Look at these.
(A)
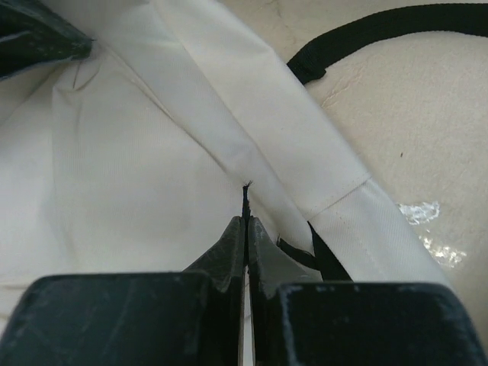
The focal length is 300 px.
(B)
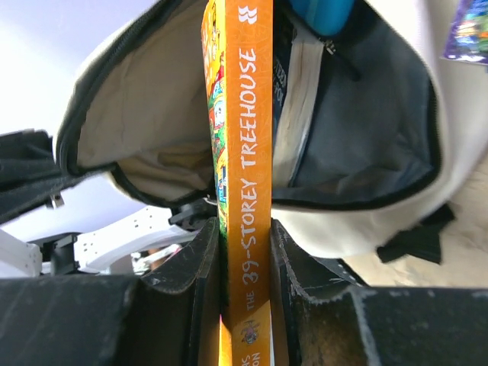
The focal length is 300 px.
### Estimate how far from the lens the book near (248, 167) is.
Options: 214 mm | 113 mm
113 mm

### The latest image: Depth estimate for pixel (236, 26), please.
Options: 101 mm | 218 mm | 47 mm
101 mm

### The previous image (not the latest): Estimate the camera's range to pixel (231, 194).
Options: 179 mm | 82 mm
179 mm

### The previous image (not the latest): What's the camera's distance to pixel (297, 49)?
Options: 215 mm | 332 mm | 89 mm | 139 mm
215 mm

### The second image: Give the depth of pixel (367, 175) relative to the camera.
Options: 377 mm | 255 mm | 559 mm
255 mm

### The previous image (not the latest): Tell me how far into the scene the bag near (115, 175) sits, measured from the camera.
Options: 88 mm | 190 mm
190 mm

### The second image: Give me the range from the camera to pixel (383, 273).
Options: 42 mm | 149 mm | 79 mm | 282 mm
282 mm

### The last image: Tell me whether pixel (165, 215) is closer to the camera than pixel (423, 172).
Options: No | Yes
No

